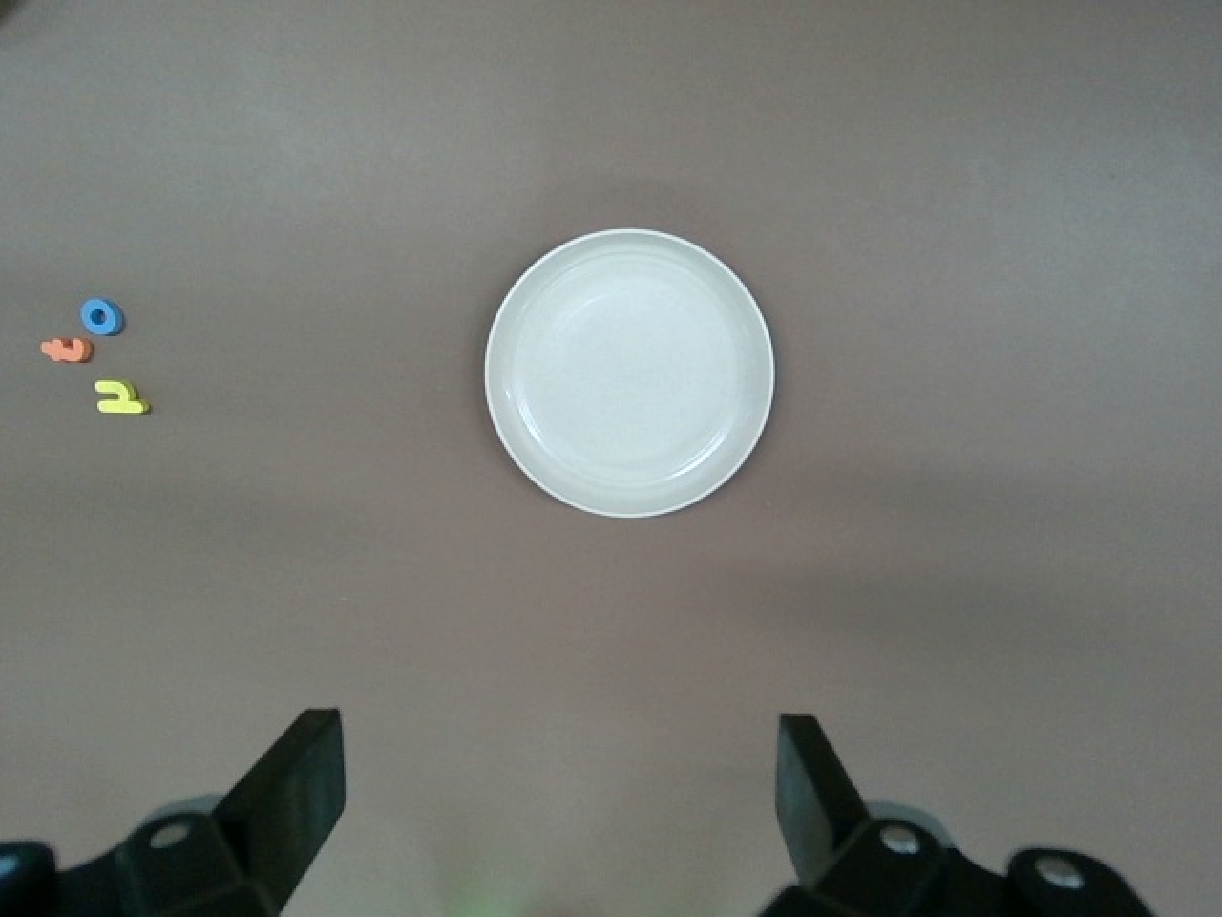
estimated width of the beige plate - 20.0 centimetres
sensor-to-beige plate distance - 52.7 centimetres
